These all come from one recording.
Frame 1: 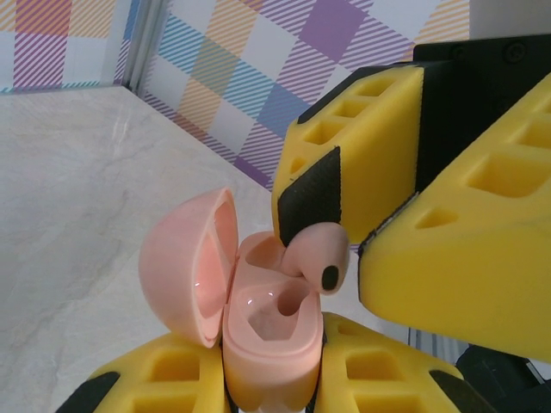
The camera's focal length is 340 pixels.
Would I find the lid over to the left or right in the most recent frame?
left
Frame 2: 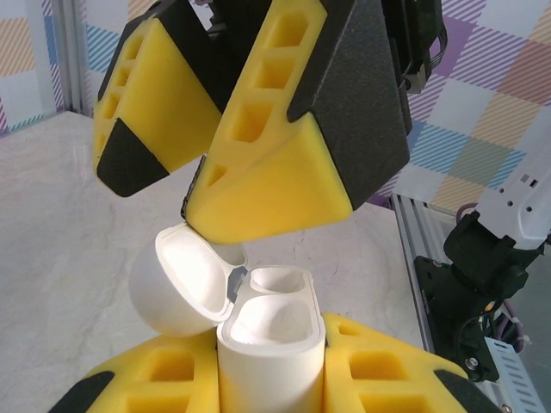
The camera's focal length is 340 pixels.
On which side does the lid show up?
left
